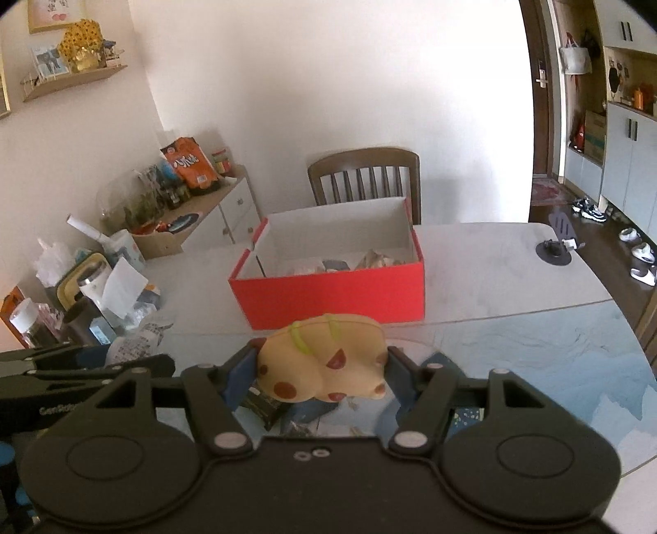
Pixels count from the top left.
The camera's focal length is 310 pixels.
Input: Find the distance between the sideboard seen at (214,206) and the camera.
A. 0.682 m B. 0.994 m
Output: B
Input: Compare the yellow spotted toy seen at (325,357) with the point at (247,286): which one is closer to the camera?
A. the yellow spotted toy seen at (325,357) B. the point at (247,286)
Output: A
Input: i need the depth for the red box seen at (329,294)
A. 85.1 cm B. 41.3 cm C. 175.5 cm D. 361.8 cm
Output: B
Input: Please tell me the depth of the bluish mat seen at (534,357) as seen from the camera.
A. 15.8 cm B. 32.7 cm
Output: B
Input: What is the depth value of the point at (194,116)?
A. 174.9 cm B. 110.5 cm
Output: B
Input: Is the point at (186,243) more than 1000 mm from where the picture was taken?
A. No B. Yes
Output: A
